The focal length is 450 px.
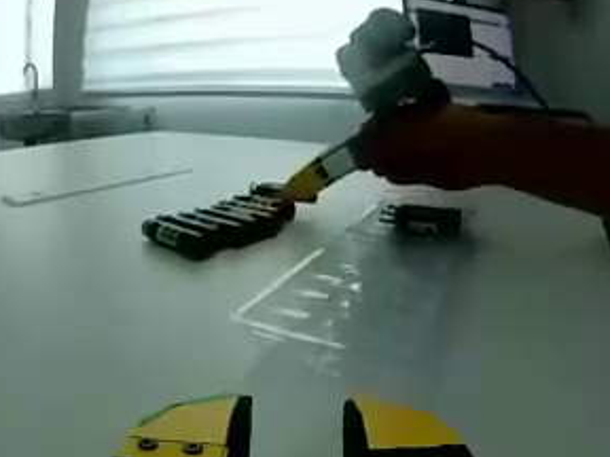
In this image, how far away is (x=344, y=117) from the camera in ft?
4.655

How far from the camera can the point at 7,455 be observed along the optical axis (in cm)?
11.9

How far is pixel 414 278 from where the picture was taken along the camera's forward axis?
0.285 m

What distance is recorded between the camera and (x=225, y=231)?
32.7cm

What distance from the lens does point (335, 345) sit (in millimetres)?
208

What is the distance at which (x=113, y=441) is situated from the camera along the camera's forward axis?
13.9cm

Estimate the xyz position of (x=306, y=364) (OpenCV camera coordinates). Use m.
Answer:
(0.001, 0.061, 0.194)

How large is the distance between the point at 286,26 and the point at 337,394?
1499 millimetres

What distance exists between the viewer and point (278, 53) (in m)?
1.499

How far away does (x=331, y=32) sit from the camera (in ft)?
4.538

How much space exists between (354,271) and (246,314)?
0.287 feet

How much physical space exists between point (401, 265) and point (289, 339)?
12.1cm

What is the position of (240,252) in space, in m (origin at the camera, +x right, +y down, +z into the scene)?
(-0.047, 0.018, 0.321)

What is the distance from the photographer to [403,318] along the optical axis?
0.770 feet

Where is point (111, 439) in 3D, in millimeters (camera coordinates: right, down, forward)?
(-71, 77, 141)

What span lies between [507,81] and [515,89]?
0.103 feet

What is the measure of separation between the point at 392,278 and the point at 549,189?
0.526 ft

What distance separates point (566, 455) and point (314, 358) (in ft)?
0.391
